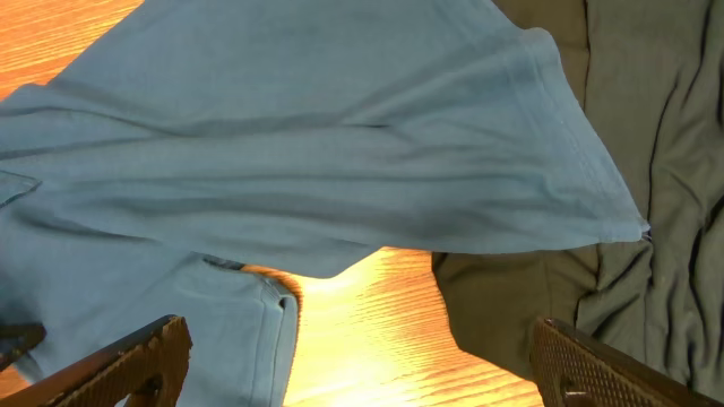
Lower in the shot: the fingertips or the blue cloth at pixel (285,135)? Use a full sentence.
The fingertips are lower in the shot.

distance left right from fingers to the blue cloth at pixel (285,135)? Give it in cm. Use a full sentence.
To line the gripper up with the blue cloth at pixel (285,135), it needs to move 7.3 centimetres left.

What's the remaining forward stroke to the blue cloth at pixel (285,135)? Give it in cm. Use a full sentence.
In the gripper's forward direction, the gap from the tips to the blue cloth at pixel (285,135) measures 28.1 centimetres.

